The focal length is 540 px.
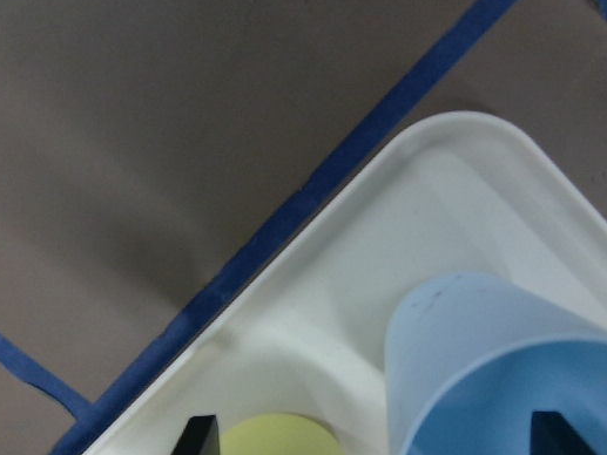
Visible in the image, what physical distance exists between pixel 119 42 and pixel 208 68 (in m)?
0.030

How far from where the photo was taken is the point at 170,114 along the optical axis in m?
0.189

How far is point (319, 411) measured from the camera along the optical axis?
211mm

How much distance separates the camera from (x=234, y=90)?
18.8 cm

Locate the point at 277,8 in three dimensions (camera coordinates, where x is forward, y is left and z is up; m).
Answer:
(0.182, 0.009, 0.073)

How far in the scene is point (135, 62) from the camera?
0.609 feet

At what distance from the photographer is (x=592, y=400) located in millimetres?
165

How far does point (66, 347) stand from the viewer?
0.207 meters

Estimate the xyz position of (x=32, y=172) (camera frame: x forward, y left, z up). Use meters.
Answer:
(0.193, 0.094, 0.019)

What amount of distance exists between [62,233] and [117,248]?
0.020 meters

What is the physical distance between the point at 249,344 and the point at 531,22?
0.153m

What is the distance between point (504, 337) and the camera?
0.152 meters

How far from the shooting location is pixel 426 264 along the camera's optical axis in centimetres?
19.9

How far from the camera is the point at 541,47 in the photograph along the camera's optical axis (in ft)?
0.610

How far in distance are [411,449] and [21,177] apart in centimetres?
16.1

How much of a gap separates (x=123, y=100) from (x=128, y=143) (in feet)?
0.048

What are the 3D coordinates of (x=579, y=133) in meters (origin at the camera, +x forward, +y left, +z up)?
(0.193, -0.100, 0.034)

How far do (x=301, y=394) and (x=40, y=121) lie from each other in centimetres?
13.5
